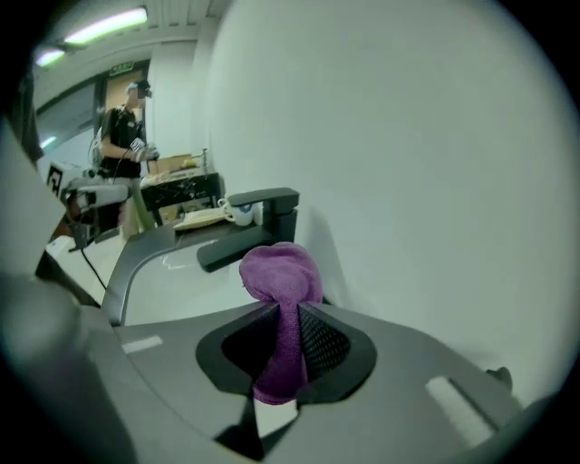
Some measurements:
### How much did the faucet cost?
Can't tell from the photo.

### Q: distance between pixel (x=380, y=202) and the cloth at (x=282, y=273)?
127 mm

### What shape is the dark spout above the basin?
It is a long, straight bar with a rounded end.

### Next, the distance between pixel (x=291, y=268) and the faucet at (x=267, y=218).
111 mm

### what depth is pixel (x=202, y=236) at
392 mm

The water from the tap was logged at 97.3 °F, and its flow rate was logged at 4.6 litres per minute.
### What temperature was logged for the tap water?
The tap water was logged at 97.3 °F.

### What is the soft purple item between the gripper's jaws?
It is a bunched-up cloth.

